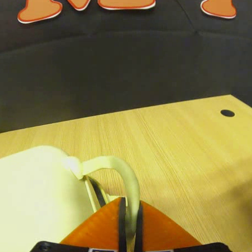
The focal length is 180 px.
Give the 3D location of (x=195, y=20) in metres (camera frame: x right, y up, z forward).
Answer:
(0.223, 0.392, 0.451)

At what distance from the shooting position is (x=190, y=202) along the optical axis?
328 mm

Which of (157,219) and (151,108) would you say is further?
(151,108)

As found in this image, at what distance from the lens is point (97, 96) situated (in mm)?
587

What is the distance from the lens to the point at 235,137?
0.49 meters

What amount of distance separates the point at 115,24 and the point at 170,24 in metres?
0.17

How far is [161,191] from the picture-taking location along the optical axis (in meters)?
0.37

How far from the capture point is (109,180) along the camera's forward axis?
0.40 metres

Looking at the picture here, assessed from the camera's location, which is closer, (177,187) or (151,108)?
(177,187)

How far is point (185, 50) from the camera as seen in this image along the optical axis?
1.706 ft

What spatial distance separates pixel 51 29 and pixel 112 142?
1.391 ft

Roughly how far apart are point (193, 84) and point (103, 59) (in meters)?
0.35

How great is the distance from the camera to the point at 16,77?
464 millimetres

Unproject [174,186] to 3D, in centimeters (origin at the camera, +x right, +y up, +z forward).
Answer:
(11.0, -15.8, 37.4)

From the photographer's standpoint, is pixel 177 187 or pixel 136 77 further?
pixel 136 77

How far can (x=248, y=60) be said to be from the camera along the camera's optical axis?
55.4cm

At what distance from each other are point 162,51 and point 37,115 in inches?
19.62
